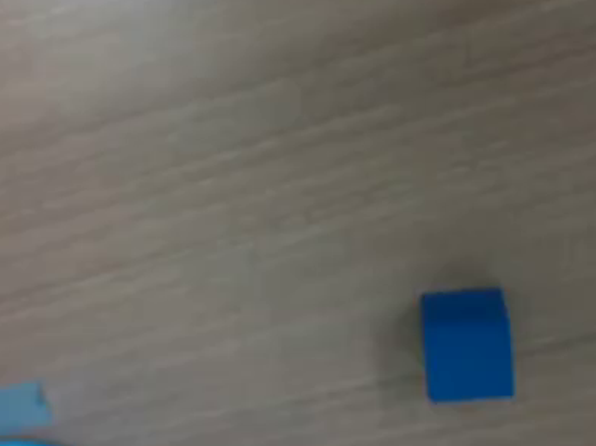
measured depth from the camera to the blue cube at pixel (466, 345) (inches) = 10.7
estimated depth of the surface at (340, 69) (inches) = 11.0
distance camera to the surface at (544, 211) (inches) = 11.2
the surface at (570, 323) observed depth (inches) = 11.6
